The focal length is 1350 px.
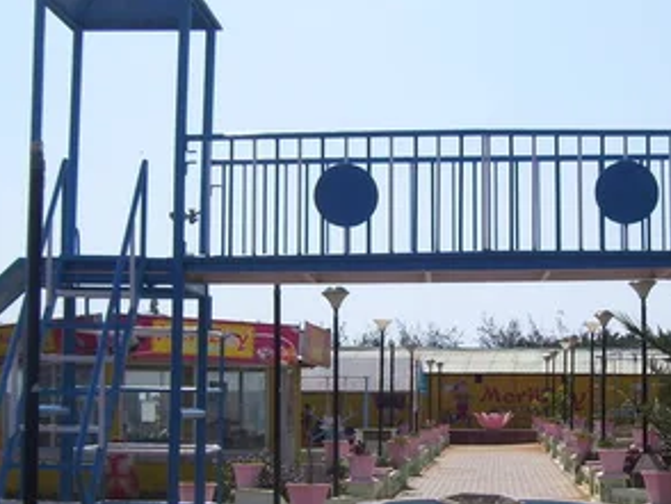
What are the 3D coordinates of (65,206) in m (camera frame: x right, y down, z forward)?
(-2.21, -0.37, 11.38)

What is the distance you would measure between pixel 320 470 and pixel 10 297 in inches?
773

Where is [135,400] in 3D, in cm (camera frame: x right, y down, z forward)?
(-394, 295, 2704)

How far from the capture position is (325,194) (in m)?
11.5

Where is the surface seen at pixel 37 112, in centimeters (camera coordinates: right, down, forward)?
(-237, -110, 1112)

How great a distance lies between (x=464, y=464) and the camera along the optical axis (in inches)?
1585

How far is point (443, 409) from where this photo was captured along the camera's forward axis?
62.8 m

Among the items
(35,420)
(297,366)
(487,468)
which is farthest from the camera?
(487,468)

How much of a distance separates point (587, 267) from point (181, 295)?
335cm

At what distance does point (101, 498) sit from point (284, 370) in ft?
66.9

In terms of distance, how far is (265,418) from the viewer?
31604 millimetres

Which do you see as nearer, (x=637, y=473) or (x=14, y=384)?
(x=14, y=384)

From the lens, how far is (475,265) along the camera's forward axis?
1118 cm

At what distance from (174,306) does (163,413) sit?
1483 centimetres

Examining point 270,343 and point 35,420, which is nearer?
point 35,420

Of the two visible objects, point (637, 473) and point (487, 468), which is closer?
point (637, 473)

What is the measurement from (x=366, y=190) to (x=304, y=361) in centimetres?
1882

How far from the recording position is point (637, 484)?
2497cm

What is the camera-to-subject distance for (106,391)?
979cm

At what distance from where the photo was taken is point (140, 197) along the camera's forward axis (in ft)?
35.2

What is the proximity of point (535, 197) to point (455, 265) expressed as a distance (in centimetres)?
91

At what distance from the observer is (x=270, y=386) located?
102 feet

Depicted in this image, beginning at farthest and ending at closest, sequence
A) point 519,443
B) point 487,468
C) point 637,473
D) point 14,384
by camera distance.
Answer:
point 519,443
point 487,468
point 637,473
point 14,384
